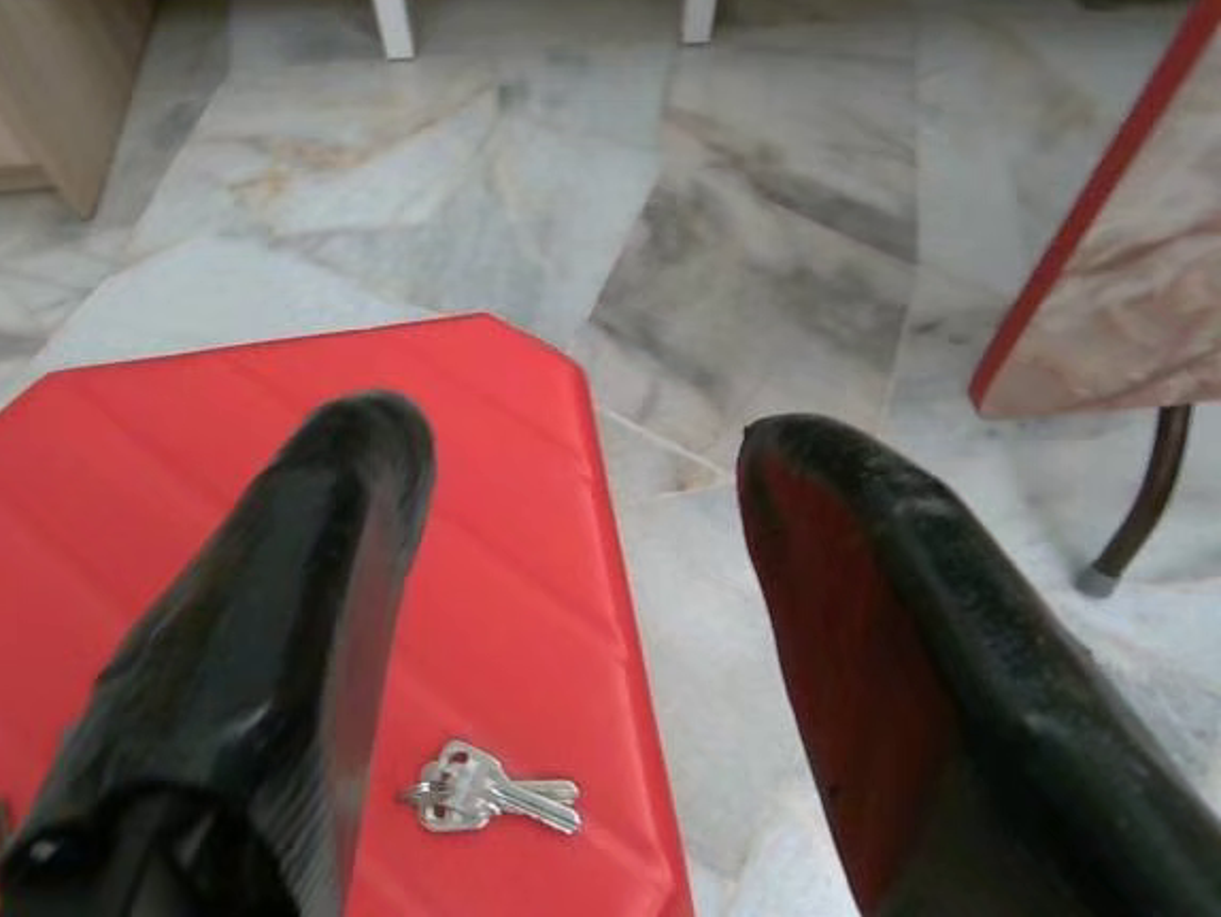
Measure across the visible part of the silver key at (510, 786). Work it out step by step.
Physical size ≈ 5.1 cm
Endpoints: (411, 785), (577, 788)
Size in the image = √((577 − 411)² + (788 − 785)²) = 166 px
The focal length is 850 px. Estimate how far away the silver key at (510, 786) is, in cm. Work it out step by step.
Depth = focal length × physical size ÷ size in the image = 850 × 5.1 ÷ 166 = 26.1 cm
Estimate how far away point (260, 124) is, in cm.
107.1
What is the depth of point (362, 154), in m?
1.037
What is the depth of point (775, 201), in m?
0.962
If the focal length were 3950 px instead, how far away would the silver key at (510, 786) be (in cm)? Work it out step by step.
Depth = focal length × physical size ÷ size in the image = 3950 × 5.1 ÷ 166 = 121.4 cm
